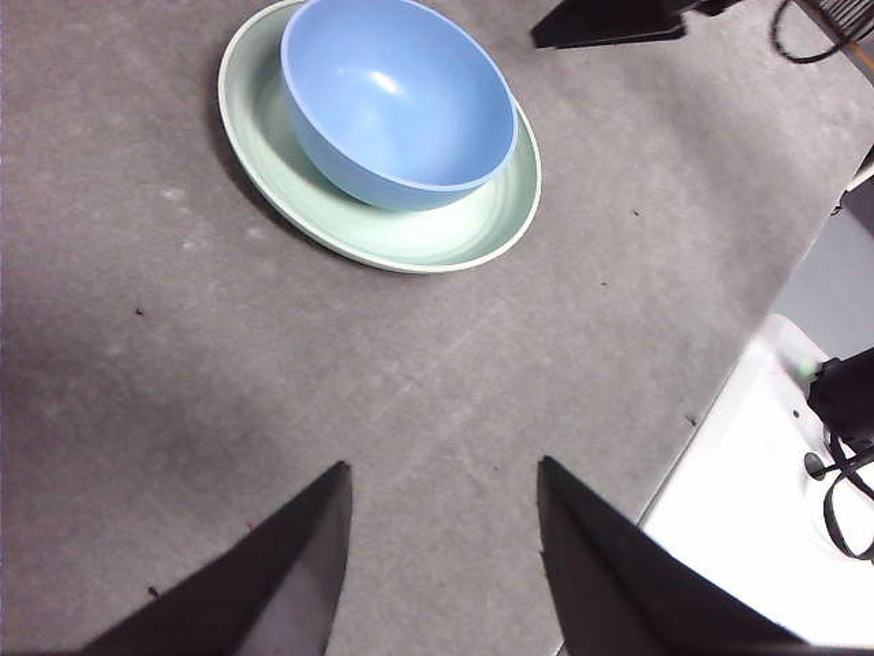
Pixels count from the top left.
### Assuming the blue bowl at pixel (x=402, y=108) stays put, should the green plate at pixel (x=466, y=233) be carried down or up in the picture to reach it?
up

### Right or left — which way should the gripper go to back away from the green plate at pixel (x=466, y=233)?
left

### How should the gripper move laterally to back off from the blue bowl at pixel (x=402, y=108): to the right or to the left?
right

